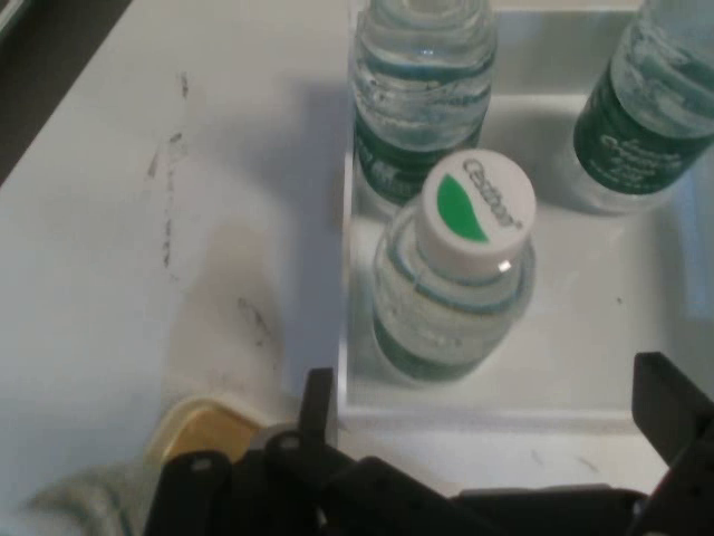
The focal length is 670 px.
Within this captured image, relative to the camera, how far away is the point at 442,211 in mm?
186

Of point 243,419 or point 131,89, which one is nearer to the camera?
point 243,419

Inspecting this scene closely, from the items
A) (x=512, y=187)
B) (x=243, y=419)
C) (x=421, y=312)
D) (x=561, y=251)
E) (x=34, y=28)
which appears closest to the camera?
(x=512, y=187)

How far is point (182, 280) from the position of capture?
376 millimetres

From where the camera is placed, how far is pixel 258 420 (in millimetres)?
343

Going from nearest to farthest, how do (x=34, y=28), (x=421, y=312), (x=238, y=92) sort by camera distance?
(x=421, y=312) < (x=238, y=92) < (x=34, y=28)

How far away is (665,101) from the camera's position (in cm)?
27.9

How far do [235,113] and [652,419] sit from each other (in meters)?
0.313

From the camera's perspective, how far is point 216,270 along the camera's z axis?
377 millimetres

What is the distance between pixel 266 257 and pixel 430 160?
122 millimetres

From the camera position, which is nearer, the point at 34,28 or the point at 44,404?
the point at 44,404

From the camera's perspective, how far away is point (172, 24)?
0.430 metres

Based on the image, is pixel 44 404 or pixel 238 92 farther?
pixel 238 92

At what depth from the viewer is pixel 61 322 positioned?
1.215 feet

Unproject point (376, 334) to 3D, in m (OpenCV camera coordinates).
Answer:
(0.009, 0.032, 0.316)

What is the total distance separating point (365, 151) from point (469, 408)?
12.8cm

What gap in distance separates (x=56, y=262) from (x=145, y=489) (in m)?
0.136

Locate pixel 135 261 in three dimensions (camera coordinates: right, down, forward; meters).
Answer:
(-0.125, -0.003, 0.380)

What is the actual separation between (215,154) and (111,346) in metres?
0.125

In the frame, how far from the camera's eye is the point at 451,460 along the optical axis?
0.343 meters

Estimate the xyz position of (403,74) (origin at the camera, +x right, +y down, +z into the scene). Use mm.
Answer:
(17, -73, 257)

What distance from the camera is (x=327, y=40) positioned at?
0.423 m

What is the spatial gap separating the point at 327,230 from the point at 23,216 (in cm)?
17.5
